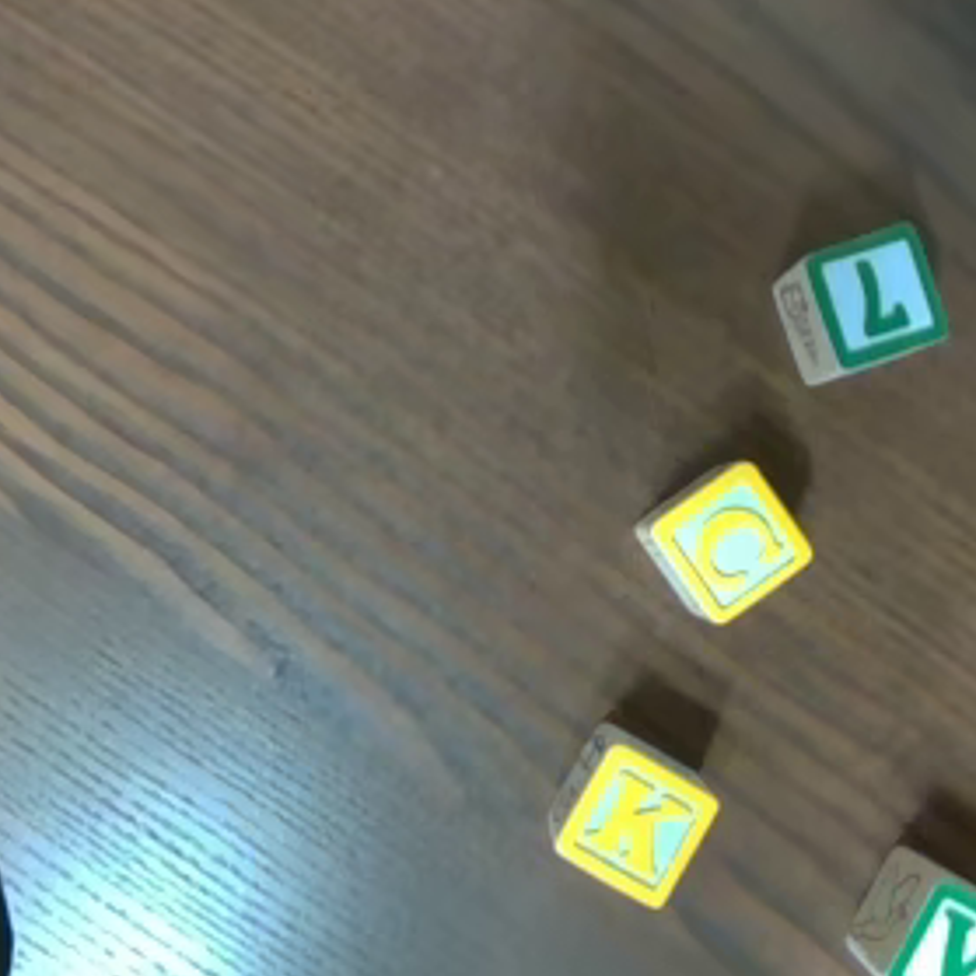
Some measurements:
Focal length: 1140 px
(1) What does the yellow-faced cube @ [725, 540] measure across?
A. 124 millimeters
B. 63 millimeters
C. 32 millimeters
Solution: C
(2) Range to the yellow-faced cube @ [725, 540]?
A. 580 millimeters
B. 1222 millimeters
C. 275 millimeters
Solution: C
